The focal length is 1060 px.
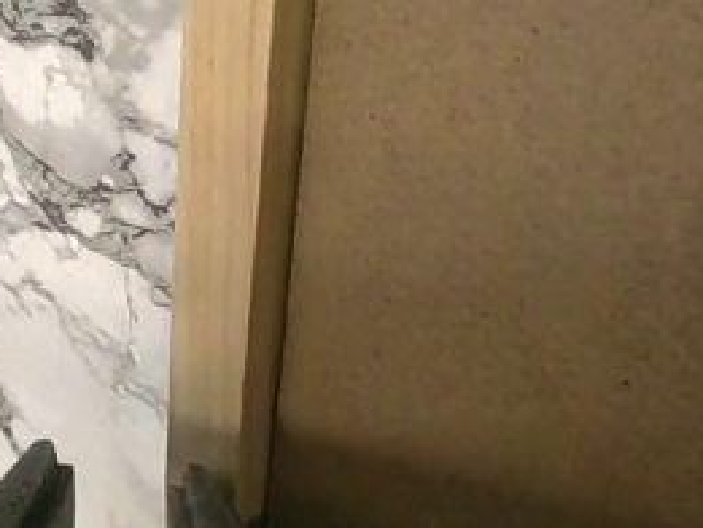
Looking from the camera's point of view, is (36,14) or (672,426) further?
(36,14)

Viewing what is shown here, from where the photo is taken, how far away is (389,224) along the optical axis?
132 millimetres

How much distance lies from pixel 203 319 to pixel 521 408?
0.150 feet

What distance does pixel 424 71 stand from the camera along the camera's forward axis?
124 millimetres

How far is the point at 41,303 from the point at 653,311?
12.5 centimetres

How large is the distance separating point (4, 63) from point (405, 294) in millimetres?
97

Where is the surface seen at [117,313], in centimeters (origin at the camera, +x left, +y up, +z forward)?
(4.1, -0.9, 18.2)

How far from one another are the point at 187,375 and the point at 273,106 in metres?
0.042

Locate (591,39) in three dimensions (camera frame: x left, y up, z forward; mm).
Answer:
(-23, 22, 110)

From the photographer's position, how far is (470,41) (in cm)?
11.9

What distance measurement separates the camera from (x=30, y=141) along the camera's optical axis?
187 millimetres

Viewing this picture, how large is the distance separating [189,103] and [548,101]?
0.153 feet

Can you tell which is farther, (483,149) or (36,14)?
(36,14)

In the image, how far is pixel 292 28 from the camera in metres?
0.130

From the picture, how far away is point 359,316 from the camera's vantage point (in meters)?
0.138

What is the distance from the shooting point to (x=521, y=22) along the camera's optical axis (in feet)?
0.377

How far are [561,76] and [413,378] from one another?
0.137 feet

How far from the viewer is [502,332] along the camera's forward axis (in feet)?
0.408

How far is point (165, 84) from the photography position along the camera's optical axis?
0.157m

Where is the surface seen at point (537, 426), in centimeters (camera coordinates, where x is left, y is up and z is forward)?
(-2.1, -1.9, 12.4)
